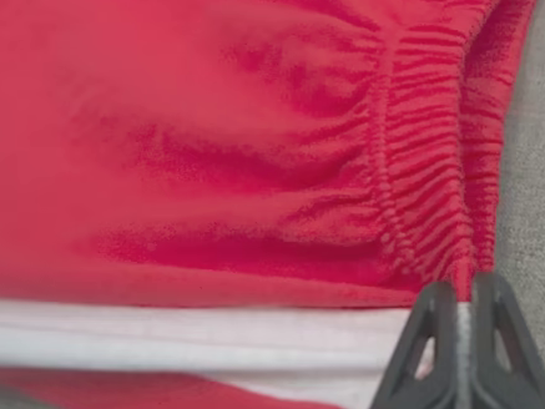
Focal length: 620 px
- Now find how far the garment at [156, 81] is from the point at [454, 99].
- approximately 8.8 centimetres
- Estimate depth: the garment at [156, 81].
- approximately 18.6 centimetres
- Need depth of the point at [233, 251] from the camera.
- approximately 14.8 centimetres
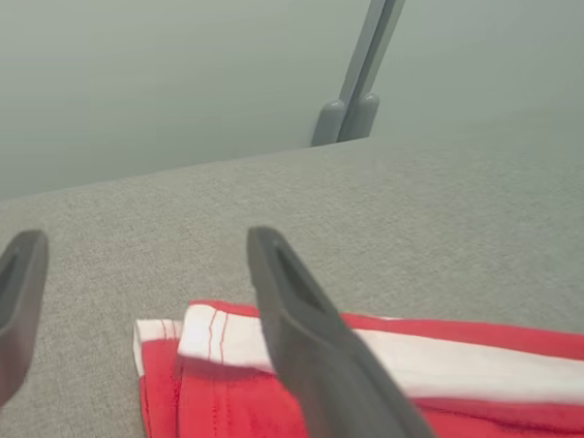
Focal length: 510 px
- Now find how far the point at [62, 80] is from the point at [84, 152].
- approximately 10.1 centimetres
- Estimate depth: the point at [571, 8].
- approximately 94.5 centimetres
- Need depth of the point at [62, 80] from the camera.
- approximately 48.4 centimetres
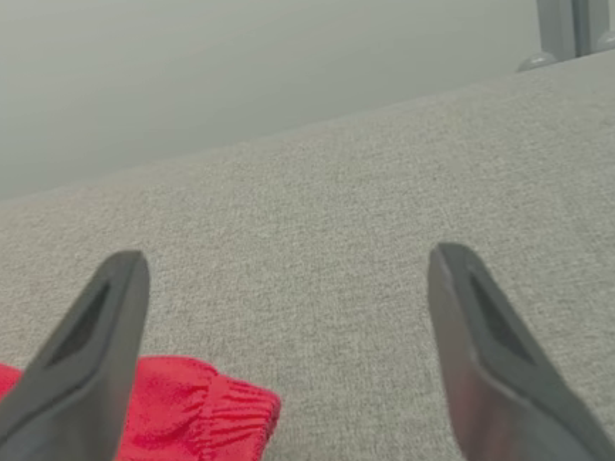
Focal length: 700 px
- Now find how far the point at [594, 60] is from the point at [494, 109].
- approximately 6.9 centimetres
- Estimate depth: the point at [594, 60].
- approximately 37.7 centimetres
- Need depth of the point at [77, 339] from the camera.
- approximately 8.8 centimetres
